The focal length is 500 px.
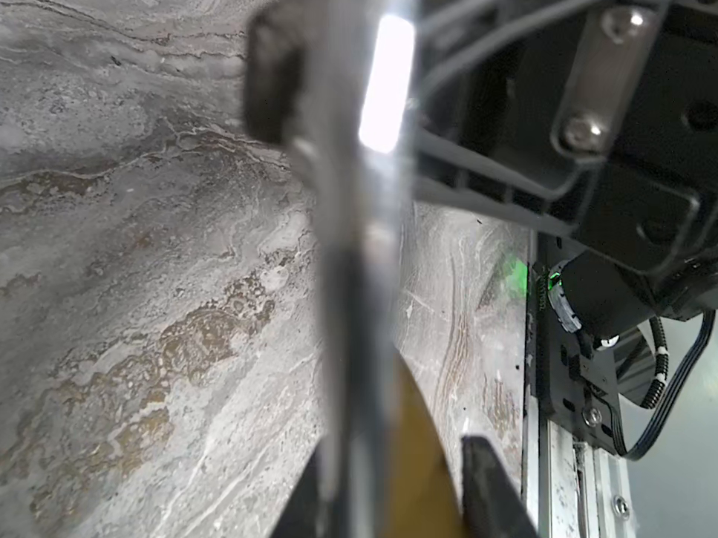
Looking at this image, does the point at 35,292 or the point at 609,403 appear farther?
the point at 609,403

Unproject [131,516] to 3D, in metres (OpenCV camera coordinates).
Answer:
(-0.080, 0.080, 0.206)

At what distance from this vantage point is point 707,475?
393 millimetres

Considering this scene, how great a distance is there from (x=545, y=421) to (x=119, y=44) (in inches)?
13.48

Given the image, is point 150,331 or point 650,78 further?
point 150,331

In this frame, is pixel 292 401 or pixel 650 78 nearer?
pixel 650 78

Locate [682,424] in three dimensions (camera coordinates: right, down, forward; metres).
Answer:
(0.267, 0.117, 0.406)

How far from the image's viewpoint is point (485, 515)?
0.250ft

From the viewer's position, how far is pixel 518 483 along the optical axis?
0.984ft

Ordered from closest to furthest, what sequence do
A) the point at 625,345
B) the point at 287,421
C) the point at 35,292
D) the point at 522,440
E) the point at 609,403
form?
the point at 35,292 → the point at 287,421 → the point at 522,440 → the point at 609,403 → the point at 625,345

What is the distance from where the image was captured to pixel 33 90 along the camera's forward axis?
0.839ft

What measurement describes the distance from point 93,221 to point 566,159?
0.219 metres

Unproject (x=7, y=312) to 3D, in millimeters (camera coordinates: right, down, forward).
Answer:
(-133, 13, 213)

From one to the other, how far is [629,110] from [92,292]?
219 millimetres

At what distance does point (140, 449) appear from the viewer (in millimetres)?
215

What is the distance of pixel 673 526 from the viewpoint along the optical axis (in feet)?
1.136

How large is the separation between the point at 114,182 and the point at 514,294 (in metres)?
0.273

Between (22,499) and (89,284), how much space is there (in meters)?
0.075

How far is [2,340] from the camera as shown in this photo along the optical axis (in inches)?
8.17

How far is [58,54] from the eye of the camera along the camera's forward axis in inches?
10.67

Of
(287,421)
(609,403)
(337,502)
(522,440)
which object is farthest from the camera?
(609,403)

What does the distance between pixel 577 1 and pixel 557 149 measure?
0.104ft

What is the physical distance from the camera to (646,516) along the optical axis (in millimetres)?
338
